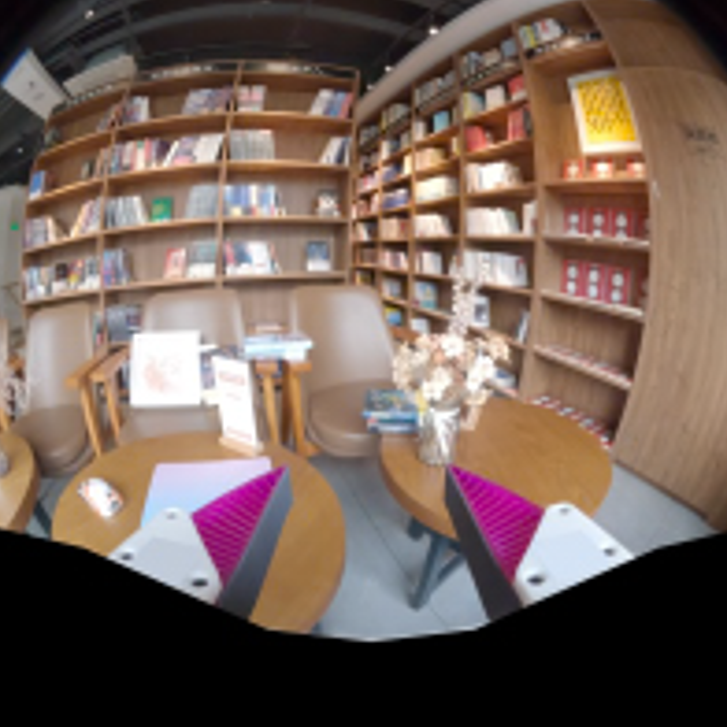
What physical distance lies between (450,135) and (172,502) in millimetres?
3196

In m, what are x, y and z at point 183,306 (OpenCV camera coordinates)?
(-0.713, -0.219, 1.131)

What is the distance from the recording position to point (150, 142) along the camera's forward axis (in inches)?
51.96

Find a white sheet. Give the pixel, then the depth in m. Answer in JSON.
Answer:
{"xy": [142, 565], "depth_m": 0.062}

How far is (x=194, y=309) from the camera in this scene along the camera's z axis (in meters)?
1.15

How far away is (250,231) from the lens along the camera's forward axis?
80.70 inches

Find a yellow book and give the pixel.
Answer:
(606, 113)

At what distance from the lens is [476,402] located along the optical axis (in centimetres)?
54.9

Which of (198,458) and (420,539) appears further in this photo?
(420,539)

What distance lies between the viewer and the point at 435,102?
230.9 cm

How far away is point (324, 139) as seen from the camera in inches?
78.92

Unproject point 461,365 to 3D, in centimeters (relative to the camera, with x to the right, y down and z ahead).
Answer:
(16.7, 0.4, 53.8)

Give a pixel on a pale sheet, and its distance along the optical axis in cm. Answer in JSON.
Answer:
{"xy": [191, 487], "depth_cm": 52.3}

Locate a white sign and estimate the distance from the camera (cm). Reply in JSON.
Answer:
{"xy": [165, 369], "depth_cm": 103.4}

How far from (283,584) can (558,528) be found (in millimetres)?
415

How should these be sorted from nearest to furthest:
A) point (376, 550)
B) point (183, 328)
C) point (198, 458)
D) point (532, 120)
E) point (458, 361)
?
point (458, 361), point (198, 458), point (376, 550), point (183, 328), point (532, 120)

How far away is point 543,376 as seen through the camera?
205.0 cm

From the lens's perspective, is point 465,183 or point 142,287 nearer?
point 142,287

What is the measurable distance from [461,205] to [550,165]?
873 millimetres

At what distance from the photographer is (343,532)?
474 millimetres

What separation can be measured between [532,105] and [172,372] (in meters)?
2.56

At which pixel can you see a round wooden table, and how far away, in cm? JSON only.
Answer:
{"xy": [306, 524], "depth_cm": 48.5}
